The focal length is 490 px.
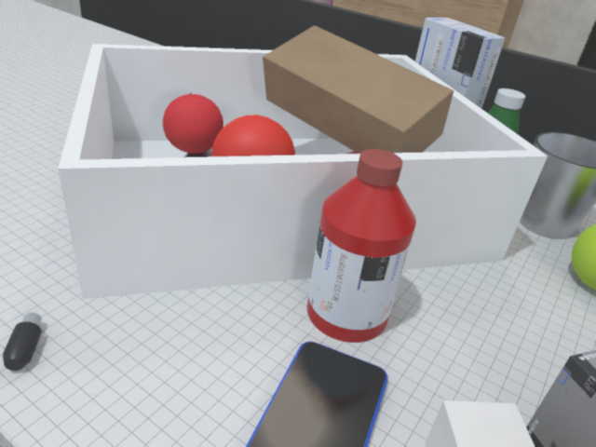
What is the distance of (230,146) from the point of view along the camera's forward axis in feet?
1.482

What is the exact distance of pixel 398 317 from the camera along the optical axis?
423 millimetres

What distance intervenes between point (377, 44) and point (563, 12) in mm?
1731

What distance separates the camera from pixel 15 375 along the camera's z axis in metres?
0.336

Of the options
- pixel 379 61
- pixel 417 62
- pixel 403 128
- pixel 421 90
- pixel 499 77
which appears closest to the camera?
pixel 403 128

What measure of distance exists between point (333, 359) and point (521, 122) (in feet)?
2.046

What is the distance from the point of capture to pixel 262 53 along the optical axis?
612 millimetres

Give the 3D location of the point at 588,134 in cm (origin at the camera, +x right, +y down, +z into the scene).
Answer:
(45.0, -13.8, 76.5)

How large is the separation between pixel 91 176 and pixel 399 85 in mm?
308

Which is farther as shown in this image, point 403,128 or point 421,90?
point 421,90

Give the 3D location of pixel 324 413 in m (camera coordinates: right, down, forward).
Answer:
(0.018, 0.126, 0.327)

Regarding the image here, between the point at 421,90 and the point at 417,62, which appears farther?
the point at 417,62

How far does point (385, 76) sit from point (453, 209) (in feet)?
0.519

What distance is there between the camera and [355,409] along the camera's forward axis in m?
0.333

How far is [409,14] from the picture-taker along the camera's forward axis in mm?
2265

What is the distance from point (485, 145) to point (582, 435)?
29.9 cm

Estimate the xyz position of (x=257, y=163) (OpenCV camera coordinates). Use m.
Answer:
(-0.030, -0.045, 0.370)

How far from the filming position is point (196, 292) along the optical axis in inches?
16.58

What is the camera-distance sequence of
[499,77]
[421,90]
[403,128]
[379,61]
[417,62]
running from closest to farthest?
[403,128] < [421,90] < [379,61] < [417,62] < [499,77]

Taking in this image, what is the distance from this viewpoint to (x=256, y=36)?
1048 millimetres

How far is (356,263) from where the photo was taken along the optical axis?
1.143ft

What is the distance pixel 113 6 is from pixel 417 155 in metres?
1.147
